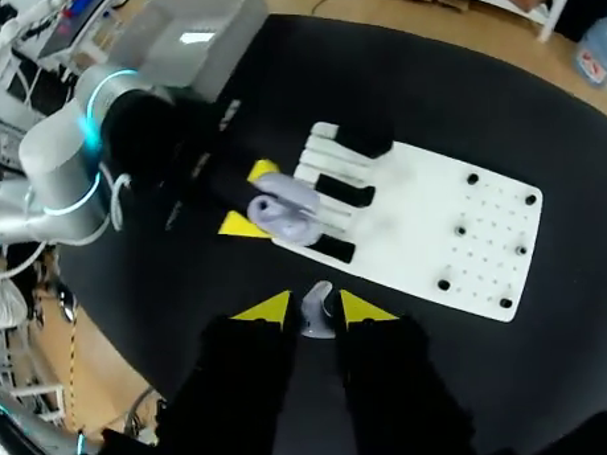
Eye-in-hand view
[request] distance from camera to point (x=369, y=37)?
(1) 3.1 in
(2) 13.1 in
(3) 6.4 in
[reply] (2)
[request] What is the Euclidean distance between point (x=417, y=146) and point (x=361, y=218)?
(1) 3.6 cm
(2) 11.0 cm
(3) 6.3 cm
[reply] (2)
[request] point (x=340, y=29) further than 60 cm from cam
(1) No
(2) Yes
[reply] (1)
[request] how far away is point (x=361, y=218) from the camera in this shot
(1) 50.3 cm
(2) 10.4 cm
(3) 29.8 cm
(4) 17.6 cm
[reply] (3)
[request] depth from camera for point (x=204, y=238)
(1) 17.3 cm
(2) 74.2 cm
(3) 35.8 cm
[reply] (3)
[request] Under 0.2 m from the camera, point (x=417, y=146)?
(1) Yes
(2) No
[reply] (2)
